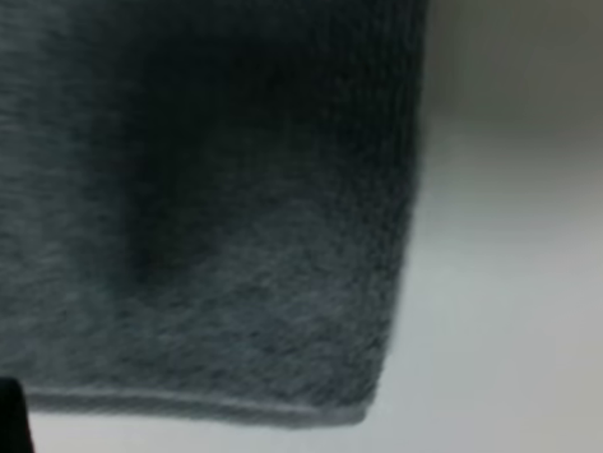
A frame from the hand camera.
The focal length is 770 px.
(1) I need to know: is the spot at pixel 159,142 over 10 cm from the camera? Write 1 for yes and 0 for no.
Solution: 1
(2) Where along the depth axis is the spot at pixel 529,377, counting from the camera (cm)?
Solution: 17.1 cm
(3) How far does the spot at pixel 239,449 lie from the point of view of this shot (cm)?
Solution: 17.7 cm
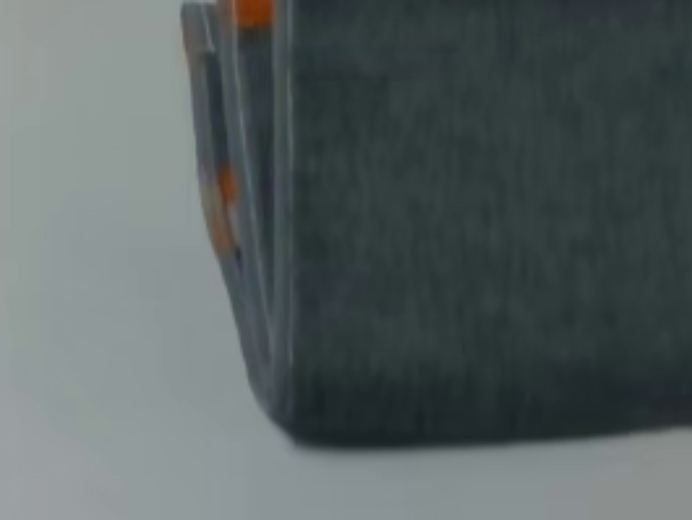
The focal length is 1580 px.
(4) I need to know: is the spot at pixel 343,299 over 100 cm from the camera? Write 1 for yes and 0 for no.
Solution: 0
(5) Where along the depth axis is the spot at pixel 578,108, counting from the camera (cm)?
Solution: 47.9 cm
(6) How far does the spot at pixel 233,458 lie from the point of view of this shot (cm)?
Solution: 43.0 cm
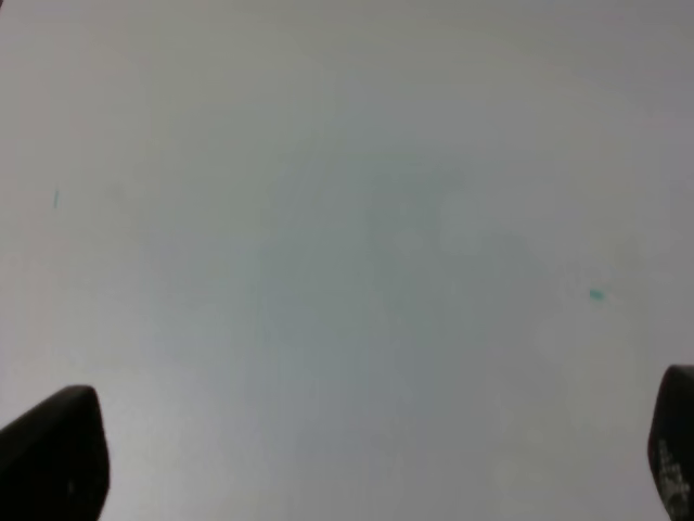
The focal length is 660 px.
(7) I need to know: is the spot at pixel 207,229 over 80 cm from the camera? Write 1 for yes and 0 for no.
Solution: 0
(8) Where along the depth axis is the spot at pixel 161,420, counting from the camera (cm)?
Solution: 34.2 cm
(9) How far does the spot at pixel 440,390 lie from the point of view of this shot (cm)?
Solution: 35.7 cm
